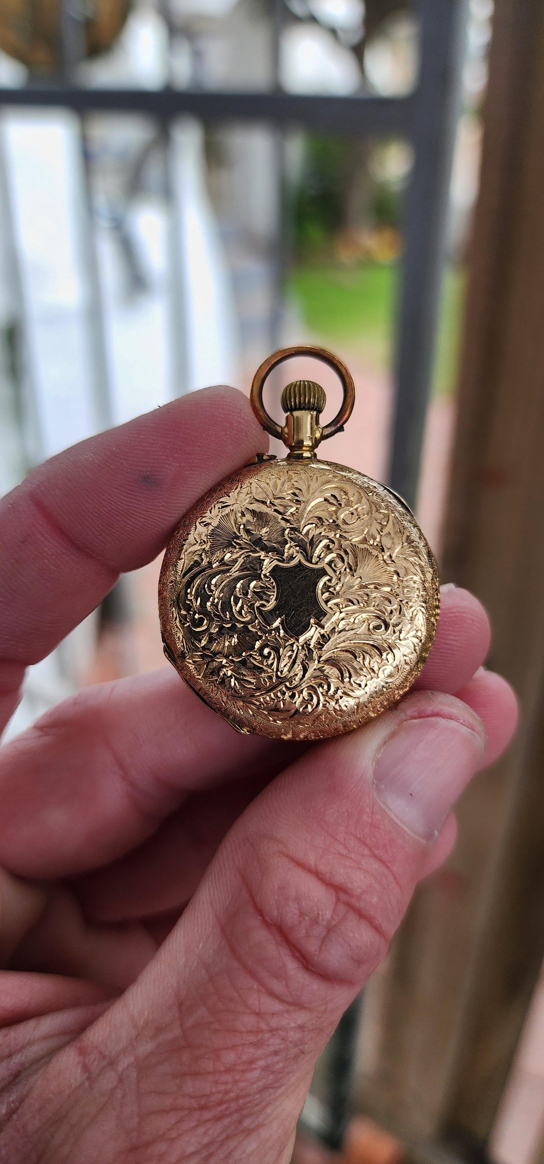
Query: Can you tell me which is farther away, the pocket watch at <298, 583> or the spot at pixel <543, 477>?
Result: spot at pixel <543, 477>
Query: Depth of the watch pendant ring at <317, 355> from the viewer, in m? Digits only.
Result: 0.119
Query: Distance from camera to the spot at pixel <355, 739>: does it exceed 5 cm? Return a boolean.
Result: true
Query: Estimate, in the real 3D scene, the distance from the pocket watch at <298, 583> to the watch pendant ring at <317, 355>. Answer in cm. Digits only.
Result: 3.1
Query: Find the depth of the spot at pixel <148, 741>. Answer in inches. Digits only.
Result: 5.2
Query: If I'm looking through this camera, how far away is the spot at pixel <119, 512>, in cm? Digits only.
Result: 12.0
